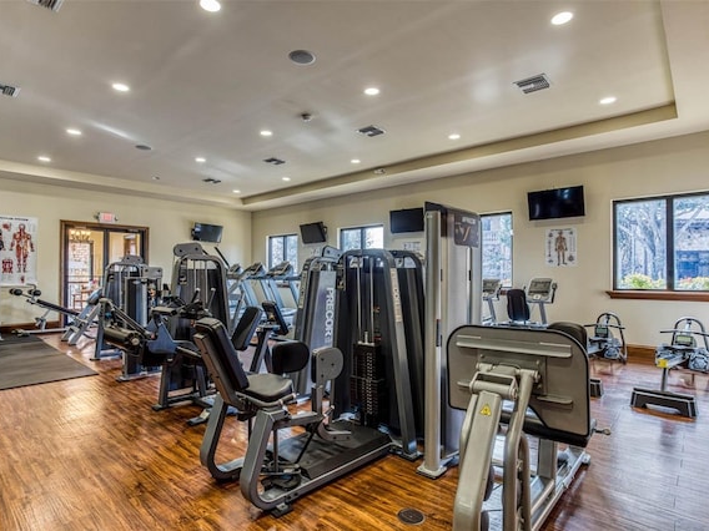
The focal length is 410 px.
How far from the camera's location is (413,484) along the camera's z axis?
2.58 metres

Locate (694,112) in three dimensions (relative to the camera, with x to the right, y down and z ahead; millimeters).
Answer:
(3940, -1772, 4847)

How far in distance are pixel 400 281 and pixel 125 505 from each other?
2253mm

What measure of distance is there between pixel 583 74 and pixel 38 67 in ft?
17.6

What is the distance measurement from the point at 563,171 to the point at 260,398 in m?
6.17

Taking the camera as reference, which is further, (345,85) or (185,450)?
(345,85)

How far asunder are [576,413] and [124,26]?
13.5ft

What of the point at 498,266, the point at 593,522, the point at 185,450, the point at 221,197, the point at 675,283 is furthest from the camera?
the point at 221,197

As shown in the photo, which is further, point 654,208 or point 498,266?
point 498,266

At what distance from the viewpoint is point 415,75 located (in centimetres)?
418

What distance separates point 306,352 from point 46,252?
340 inches

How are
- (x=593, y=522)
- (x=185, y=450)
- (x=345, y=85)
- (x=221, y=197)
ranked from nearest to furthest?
(x=593, y=522) → (x=185, y=450) → (x=345, y=85) → (x=221, y=197)

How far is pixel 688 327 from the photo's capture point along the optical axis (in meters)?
5.52

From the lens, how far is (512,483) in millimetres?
1690

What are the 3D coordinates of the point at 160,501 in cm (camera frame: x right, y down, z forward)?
(-113, 137, 239)

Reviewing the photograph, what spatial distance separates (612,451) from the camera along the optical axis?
3032mm

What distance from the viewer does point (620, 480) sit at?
2614 millimetres

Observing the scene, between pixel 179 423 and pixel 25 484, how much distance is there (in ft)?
3.88

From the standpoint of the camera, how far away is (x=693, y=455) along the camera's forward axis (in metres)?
2.93

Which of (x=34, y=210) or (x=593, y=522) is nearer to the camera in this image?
(x=593, y=522)

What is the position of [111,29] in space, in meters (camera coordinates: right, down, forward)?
(-2.00, -1.94, 3.39)

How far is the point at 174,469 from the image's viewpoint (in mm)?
2793

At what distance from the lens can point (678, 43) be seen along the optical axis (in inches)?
133
